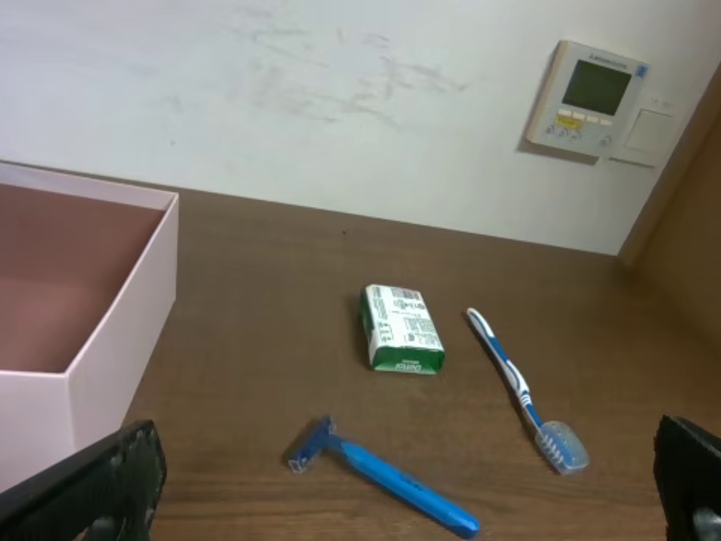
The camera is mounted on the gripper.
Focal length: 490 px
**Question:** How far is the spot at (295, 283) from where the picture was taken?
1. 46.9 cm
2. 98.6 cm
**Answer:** 1

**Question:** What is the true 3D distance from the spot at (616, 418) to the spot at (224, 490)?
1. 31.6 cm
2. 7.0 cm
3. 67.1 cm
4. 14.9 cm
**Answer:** 1

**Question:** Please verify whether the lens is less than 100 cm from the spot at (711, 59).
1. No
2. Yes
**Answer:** 2

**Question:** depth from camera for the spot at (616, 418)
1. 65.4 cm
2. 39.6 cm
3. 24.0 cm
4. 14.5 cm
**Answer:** 2

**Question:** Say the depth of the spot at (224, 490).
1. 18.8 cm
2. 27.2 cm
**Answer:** 2

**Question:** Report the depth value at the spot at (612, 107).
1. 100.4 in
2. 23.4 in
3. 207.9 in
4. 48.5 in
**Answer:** 2

